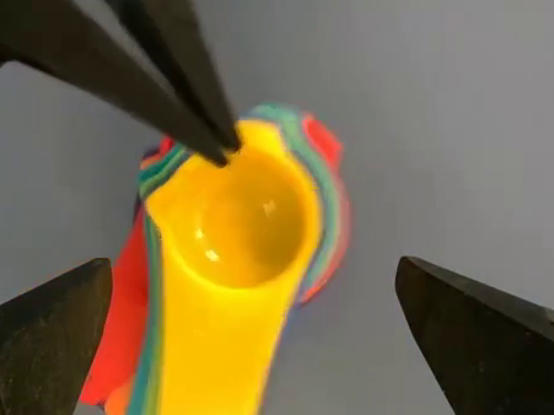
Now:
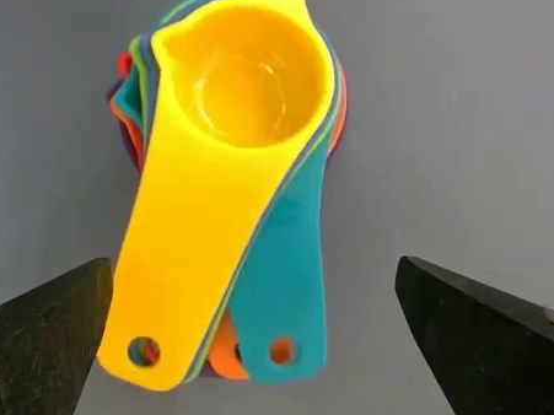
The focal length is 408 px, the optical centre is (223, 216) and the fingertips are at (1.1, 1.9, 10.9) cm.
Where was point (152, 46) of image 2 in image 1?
[149, 209]
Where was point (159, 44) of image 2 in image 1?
[154, 207]
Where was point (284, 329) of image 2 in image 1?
out of view
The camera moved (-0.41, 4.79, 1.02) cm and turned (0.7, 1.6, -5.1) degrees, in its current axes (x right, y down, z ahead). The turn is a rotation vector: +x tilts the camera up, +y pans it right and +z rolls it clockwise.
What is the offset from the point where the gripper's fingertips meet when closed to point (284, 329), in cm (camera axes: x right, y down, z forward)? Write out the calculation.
Same point in image 1: out of view, so can't triangulate
Depth ≈ 12.5 cm
Right of the camera = (x - centre x) * depth / focal length = (284 - 223) * 12.5 / 408 = 1.9 cm
Down from the camera = (y - centre y) * depth / focal length = (329 - 216) * 12.5 / 408 = 3.5 cm
From the fingertips = (right, down, depth) - fingertips = (1.9, 3.5, 12.5) - (1.1, 1.9, 10.9) = (0.8, 1.6, 1.6) cm
Between the fingers? no
